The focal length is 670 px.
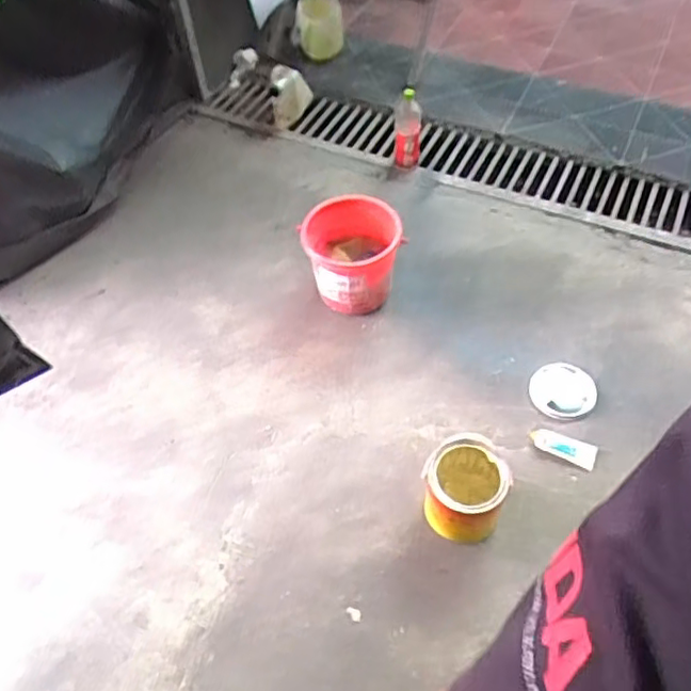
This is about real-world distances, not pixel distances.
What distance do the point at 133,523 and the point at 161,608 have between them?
7.98 inches

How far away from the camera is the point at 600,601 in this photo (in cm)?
22.9

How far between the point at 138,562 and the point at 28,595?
234mm

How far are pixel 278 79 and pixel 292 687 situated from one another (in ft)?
5.723

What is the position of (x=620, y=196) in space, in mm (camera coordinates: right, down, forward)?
(937, -508, 2282)

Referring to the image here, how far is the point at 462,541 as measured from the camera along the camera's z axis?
1366 mm

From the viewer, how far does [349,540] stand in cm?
141.4

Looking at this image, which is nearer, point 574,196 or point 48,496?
point 48,496

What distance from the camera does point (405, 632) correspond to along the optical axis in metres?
1.298

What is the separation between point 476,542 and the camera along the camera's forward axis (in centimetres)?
137.2

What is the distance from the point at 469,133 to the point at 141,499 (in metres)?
1.782

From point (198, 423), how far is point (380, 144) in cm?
131.3

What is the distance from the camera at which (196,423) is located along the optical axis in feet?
5.209

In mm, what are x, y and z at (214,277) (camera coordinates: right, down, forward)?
(-352, -182, 1800)

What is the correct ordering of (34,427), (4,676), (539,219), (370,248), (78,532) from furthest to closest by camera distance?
(539,219) > (370,248) > (34,427) > (78,532) > (4,676)

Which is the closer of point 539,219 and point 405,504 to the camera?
point 405,504

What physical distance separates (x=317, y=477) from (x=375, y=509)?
6.05 inches

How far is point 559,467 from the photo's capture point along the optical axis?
149.0 cm

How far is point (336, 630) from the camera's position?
4.276ft

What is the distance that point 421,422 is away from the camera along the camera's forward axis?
159.1 cm

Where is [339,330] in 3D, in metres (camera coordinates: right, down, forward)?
(-0.016, -0.041, 1.770)

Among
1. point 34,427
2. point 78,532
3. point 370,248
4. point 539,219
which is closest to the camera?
point 78,532

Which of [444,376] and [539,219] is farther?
[539,219]
